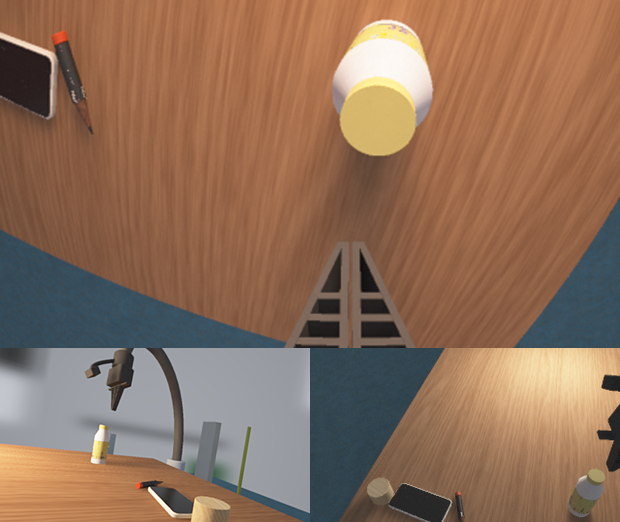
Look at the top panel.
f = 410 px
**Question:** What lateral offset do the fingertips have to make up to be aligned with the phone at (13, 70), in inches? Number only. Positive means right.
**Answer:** -12.8

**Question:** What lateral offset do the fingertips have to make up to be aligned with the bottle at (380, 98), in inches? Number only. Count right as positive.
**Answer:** 0.4

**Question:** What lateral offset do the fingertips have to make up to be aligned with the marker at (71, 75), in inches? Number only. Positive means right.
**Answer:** -9.4

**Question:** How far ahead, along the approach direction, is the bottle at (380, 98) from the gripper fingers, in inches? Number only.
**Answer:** 2.4

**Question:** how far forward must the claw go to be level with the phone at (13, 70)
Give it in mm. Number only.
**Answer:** 218

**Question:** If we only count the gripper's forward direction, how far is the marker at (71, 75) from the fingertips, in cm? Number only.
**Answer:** 20.3

